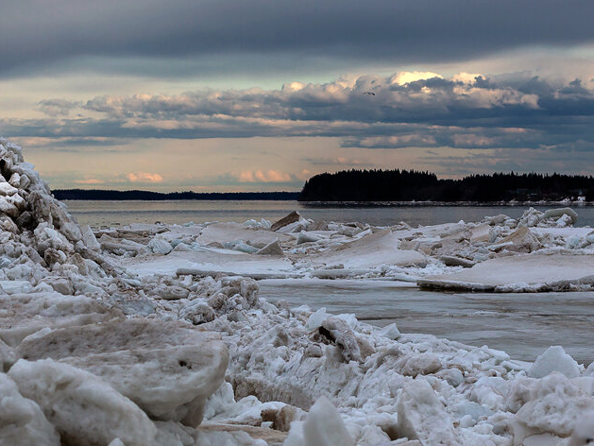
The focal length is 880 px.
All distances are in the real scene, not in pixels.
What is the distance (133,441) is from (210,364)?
405 millimetres

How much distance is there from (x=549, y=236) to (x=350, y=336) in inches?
482

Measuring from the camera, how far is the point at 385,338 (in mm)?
6120

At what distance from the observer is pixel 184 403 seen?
2.58 meters

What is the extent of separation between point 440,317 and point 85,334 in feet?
20.1

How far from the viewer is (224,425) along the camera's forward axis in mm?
3210

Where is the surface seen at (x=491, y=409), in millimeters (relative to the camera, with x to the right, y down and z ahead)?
(885, 857, 4160)

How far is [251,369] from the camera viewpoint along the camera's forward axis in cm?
532

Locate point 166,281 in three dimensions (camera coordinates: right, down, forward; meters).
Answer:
(-1.48, 0.66, 9.85)

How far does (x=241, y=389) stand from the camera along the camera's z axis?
16.7 feet

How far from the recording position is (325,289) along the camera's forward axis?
11048 mm

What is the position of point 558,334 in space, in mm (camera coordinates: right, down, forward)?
(2157, 931, 7586)

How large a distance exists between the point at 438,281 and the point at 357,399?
22.9 ft

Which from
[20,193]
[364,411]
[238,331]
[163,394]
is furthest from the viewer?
[20,193]

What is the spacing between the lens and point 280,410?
3.64 m

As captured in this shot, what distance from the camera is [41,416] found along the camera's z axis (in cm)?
210

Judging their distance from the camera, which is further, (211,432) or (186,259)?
(186,259)

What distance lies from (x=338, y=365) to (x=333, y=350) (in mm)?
93

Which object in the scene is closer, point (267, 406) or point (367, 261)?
point (267, 406)

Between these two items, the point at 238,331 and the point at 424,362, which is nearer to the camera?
the point at 424,362

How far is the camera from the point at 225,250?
14.3m

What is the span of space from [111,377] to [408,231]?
1740 cm

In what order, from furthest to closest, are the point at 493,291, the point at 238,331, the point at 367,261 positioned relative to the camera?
the point at 367,261
the point at 493,291
the point at 238,331
